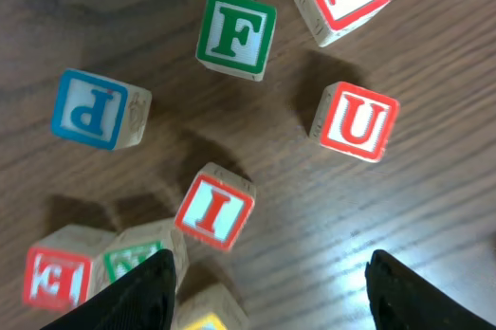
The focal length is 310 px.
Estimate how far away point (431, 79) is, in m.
0.167
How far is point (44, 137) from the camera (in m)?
0.166
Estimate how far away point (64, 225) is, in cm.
17.3
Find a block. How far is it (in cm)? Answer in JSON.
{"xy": [238, 26], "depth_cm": 13.2}
